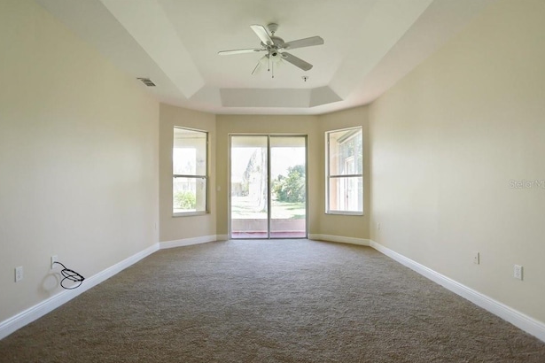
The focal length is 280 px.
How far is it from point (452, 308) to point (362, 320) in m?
0.90

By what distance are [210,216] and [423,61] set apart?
431 centimetres

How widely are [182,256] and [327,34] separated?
370 cm

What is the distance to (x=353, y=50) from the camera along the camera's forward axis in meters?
3.60

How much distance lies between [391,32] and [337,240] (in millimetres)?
3748

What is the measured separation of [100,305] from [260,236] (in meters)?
3.55

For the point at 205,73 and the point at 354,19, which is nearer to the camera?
the point at 354,19

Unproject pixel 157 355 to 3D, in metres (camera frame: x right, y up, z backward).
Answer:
(-0.73, -1.10, -1.74)

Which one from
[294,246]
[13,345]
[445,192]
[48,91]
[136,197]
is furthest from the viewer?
[294,246]

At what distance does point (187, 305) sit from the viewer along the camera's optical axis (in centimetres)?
250

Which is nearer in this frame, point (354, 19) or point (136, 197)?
point (354, 19)

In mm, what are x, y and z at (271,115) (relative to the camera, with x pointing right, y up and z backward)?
(-20, 1348, -5675)

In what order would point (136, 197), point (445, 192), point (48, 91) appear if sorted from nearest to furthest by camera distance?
1. point (48, 91)
2. point (445, 192)
3. point (136, 197)

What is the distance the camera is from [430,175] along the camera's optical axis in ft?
10.7

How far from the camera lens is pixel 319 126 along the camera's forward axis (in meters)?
5.75

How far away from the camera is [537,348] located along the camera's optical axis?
6.00 feet

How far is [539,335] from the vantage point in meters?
1.94

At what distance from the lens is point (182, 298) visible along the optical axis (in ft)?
8.66

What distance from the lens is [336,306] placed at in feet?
8.05

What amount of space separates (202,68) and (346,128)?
2.86 m

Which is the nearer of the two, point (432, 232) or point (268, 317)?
point (268, 317)

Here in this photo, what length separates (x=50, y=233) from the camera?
95.5 inches

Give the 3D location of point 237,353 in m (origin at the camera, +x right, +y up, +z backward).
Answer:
(-0.22, -1.10, -1.76)
